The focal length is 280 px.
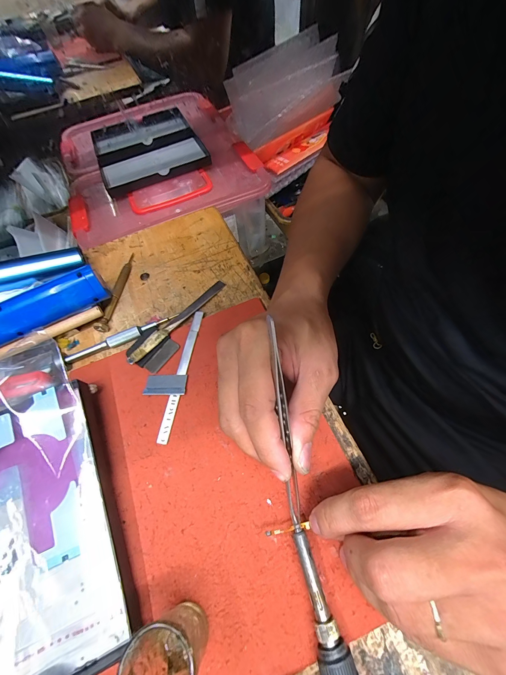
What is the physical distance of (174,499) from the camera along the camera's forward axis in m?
0.203

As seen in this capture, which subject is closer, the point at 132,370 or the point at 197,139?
the point at 132,370

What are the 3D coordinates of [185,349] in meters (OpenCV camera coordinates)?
(-0.063, 0.011, 0.262)

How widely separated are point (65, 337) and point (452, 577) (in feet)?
1.108

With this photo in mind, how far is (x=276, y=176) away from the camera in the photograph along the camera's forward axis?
486 millimetres

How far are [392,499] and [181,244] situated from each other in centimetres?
32.1

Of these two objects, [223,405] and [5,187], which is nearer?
[223,405]

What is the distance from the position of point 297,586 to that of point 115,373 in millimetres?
213

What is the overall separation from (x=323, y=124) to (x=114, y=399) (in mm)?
576

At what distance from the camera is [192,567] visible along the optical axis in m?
0.183

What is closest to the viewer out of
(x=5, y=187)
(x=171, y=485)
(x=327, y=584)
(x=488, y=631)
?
(x=488, y=631)

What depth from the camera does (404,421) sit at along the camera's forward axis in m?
0.347

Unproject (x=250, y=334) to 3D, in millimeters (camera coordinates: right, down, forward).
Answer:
(-1, -2, 164)

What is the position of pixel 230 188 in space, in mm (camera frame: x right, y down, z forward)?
(-35, -236, 440)

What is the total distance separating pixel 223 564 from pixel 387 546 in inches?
4.36

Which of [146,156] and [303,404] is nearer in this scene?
[303,404]

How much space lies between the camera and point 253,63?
464 millimetres

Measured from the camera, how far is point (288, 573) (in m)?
0.178

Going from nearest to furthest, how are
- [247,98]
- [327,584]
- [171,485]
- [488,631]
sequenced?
[488,631] < [327,584] < [171,485] < [247,98]

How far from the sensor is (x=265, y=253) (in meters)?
0.550

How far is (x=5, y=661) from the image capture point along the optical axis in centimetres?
15.7

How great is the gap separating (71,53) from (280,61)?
490mm

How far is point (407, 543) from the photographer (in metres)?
0.129
